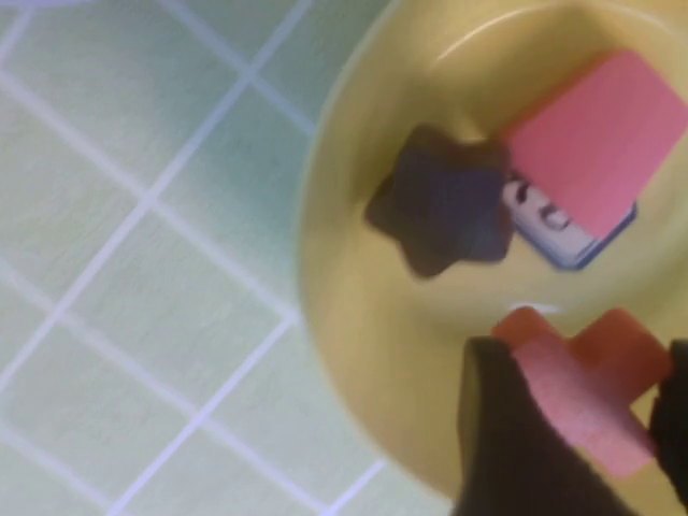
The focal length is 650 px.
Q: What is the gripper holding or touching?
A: A reddish-pink object
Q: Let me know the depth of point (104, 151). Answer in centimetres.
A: The camera sees point (104, 151) at a depth of 17.2 cm.
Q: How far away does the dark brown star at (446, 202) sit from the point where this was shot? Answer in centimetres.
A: The dark brown star at (446, 202) sits 14.2 cm from the camera.
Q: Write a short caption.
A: A gripper with a reddish-pink piece over a yellow bowl of small objects.
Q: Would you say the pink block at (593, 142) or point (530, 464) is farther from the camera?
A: Between point (530, 464) and the pink block at (593, 142), the one that lies farther from the camera is the pink block at (593, 142).
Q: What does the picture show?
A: Black gripper fingers are at a reddish-pink object over a yellow bowl that holds a dark star, a pink block and a small blue-and-white item, on a pale surface with a grid of light lines.
